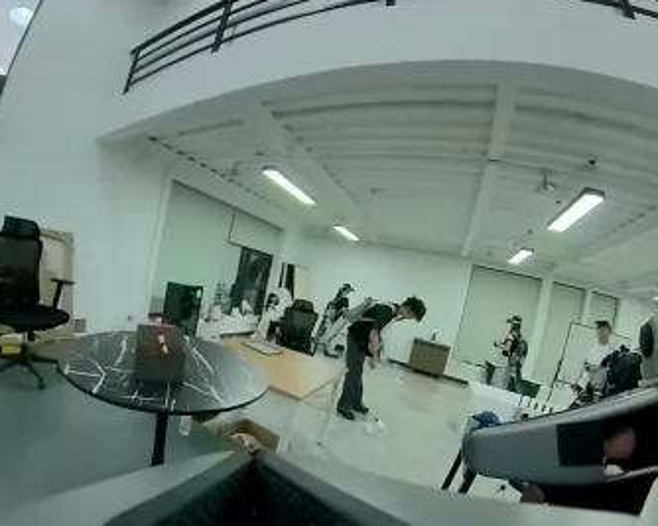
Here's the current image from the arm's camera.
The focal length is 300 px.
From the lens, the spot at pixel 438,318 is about 6.80 meters away.
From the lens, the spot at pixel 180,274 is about 4.66 meters away.
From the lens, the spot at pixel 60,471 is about 0.85 meters away.
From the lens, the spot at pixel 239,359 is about 1.22 meters away.
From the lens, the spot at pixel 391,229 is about 6.59 meters away.
